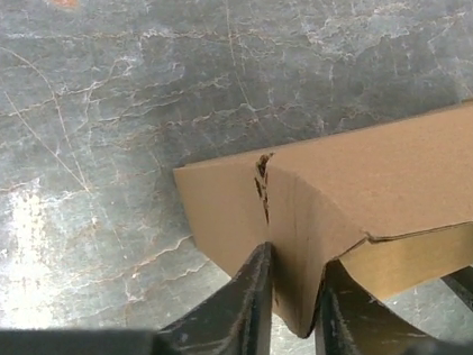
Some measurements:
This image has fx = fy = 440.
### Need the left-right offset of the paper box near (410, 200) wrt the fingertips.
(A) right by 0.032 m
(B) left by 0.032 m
A

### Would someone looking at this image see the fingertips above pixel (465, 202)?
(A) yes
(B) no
B

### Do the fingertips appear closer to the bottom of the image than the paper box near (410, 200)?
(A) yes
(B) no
A

